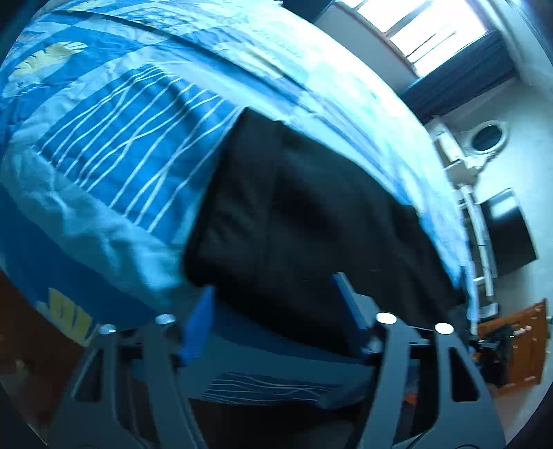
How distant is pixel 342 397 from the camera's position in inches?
8.22

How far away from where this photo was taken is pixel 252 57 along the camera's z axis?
10.99 inches

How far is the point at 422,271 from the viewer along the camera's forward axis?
257 millimetres

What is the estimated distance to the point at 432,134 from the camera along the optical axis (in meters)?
2.250

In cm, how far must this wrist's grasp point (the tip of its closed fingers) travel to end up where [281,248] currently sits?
2.0

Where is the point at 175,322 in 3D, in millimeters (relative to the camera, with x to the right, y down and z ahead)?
(-38, 37, 67)

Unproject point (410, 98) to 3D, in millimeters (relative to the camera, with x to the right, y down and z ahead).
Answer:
(1956, -1811, 2254)

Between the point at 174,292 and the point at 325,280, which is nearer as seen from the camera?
the point at 174,292

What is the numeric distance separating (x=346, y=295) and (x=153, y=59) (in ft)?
0.990

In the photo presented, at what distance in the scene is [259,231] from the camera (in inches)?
5.26

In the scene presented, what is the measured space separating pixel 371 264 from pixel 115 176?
0.216 meters

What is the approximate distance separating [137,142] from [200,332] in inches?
5.51

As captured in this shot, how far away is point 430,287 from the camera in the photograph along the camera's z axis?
9.94 inches

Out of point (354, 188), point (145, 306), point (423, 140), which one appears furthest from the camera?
point (423, 140)

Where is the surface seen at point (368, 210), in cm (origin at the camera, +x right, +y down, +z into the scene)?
(9.3, -1.2, 20.2)

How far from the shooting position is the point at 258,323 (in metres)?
0.126

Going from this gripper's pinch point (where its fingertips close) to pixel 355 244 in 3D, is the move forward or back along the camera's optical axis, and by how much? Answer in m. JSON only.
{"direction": "forward", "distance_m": 0.042}

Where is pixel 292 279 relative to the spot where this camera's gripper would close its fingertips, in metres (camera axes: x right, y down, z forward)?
(0.011, 0.002, 0.002)

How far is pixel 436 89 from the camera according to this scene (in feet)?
6.419

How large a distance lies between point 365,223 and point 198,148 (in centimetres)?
16.4

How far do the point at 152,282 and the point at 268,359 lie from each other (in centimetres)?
10.0

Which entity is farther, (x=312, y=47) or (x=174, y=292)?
(x=312, y=47)

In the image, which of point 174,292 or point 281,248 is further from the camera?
point 281,248

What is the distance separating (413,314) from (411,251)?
0.097 meters

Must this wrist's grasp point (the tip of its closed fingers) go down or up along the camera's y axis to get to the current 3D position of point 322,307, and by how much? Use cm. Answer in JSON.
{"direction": "down", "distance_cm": 2.4}

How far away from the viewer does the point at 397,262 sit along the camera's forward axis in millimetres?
211

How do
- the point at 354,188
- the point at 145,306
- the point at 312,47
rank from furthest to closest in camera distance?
1. the point at 312,47
2. the point at 354,188
3. the point at 145,306
